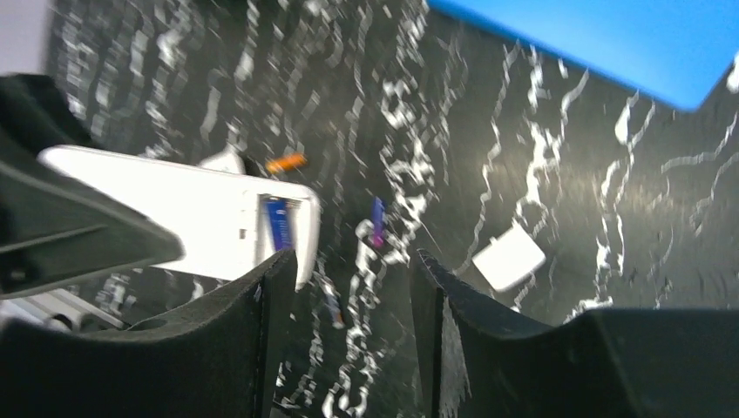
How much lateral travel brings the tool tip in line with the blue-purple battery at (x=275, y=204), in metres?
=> left: 0.035 metres
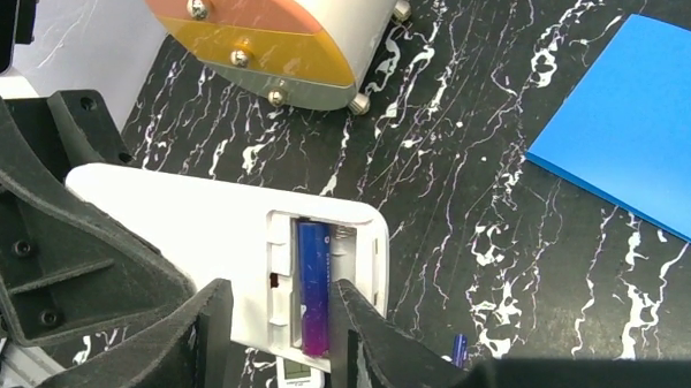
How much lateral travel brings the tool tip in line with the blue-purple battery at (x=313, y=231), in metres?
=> right: 0.011 metres
